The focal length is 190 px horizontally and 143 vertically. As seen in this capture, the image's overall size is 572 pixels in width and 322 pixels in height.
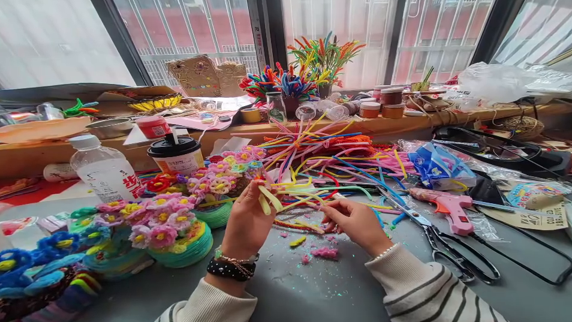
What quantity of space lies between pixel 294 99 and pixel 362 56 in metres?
0.80

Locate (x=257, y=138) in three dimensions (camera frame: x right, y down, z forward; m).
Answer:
(-0.078, -0.086, 0.536)

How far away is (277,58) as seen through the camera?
3.038ft

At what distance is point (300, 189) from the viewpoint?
43.2 cm

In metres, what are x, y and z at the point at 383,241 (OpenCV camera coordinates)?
(0.123, 0.133, 0.246)

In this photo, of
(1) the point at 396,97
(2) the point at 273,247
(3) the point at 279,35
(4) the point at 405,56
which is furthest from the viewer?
(4) the point at 405,56

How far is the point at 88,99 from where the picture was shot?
878 mm

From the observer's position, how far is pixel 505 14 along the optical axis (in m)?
0.81

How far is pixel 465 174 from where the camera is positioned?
364mm

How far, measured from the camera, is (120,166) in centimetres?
35.2

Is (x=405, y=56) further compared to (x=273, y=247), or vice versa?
(x=405, y=56)

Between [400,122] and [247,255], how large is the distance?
0.61 meters

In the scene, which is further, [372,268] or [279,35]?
[279,35]

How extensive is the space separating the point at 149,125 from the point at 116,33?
34.77 inches

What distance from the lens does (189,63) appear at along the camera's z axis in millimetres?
961

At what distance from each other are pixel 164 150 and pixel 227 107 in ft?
1.81

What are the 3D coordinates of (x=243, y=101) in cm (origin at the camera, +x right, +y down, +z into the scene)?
(-19.3, -36.7, 85.0)

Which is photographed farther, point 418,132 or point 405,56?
point 405,56

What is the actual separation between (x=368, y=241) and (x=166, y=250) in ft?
0.87

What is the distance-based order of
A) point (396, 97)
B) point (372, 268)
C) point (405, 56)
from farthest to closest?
point (405, 56)
point (396, 97)
point (372, 268)

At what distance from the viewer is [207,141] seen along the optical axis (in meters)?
0.57

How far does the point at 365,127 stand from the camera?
557 mm

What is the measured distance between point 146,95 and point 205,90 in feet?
0.91
